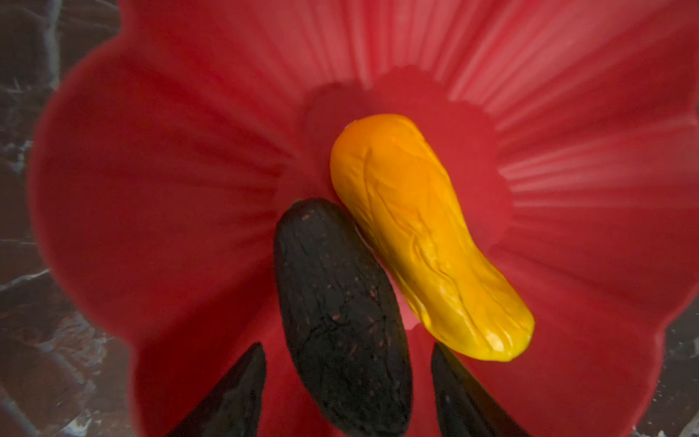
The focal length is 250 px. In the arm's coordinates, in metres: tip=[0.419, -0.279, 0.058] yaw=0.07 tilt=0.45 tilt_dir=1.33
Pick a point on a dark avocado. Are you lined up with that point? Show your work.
Dark avocado: at (340, 310)
Where the gripper would land: (346, 359)
Error right in the image: about -0.003 m
Error up in the image: about 0.021 m
Image right, in the arm's axes = (cos(yaw), sin(yaw)) = (cos(0.07), sin(0.07)) = (0.998, 0.070)
Image up, in the arm's axes = (-sin(yaw), cos(yaw)) = (-0.070, 0.998)
Move = error right * image right + error up * image up = -0.003 * (0.998, 0.070) + 0.021 * (-0.070, 0.998) = (-0.004, 0.021) m
Goal = tip + move = (0.419, -0.279) + (-0.004, 0.021) = (0.415, -0.258) m
Distance to move = sqrt((-0.004)^2 + 0.021^2) = 0.021 m
Lined up (within 0.02 m)? 0.021 >= 0.02, so no
